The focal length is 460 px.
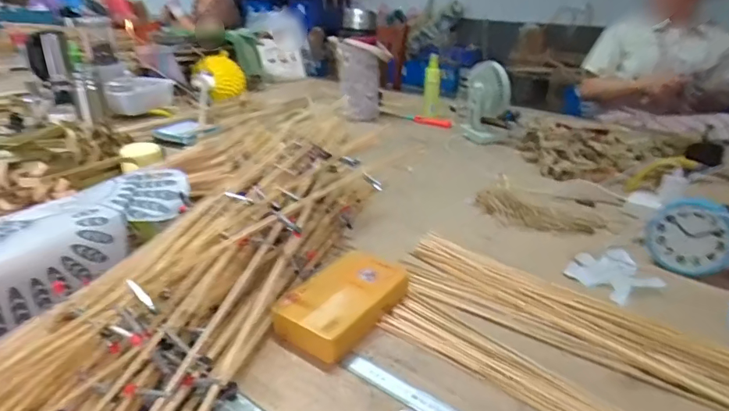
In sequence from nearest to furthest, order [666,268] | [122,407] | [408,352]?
[122,407], [408,352], [666,268]

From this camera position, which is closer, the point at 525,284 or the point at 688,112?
the point at 525,284

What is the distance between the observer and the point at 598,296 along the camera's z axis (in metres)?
0.662

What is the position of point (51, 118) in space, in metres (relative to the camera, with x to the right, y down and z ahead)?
(-0.795, -0.221, 1.171)

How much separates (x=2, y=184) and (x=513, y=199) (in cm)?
98.3

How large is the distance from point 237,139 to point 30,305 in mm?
447

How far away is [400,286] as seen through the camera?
0.655 m

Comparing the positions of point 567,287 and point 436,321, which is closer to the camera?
point 436,321

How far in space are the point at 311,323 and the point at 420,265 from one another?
244 mm

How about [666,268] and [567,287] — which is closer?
[567,287]

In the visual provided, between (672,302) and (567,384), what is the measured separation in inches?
12.41

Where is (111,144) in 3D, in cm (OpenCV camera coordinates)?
(-57.0, -13.8, 103.5)

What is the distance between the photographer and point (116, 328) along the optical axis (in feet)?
1.494

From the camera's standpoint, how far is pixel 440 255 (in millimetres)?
758

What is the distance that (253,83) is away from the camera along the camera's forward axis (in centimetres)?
201.4

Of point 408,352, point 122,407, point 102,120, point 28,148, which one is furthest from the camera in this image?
point 102,120

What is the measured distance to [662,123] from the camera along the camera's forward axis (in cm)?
150.2

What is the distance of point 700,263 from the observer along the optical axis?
2.409ft

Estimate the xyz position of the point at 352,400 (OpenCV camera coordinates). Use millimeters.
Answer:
(-13, 212, 500)

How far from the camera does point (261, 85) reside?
202.2 centimetres

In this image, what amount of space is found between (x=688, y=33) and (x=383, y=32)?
1.243m

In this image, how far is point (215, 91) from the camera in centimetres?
170.8

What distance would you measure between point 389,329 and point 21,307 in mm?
462
